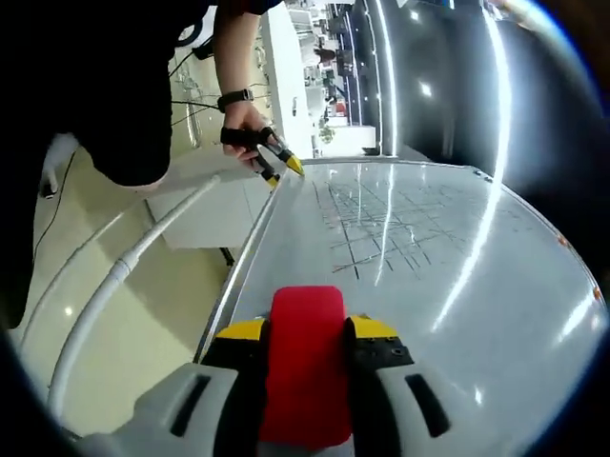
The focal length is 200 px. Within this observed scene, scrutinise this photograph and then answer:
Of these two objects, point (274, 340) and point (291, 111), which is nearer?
point (274, 340)

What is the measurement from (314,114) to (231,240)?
3.03 m

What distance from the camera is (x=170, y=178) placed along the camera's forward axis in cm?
60.8

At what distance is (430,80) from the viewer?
6.800 ft

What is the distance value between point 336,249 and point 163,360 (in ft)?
3.52

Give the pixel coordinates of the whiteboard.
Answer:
[496, 314]

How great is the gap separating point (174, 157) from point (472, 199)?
136.2 cm

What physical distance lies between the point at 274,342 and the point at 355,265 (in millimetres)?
112

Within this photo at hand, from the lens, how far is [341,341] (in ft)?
0.31

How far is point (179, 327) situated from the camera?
0.85 m

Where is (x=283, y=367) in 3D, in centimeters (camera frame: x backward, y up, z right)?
(-8.2, -6.7, -1.1)

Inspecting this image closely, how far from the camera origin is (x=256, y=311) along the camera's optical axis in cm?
14.6

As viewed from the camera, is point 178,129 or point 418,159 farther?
point 418,159

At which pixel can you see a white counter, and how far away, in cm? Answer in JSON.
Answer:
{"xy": [204, 205], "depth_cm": 69.7}

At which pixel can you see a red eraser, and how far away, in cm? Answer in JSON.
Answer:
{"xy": [305, 367], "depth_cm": 8.2}

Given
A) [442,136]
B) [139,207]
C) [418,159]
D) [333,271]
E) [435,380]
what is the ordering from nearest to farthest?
[435,380] < [333,271] < [139,207] < [442,136] < [418,159]

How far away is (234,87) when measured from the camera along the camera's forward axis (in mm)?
288

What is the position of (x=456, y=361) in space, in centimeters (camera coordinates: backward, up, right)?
(-8.7, -9.0, 10.3)

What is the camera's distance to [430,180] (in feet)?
1.19

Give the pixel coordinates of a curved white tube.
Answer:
(124, 275)

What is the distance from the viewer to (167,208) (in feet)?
2.30
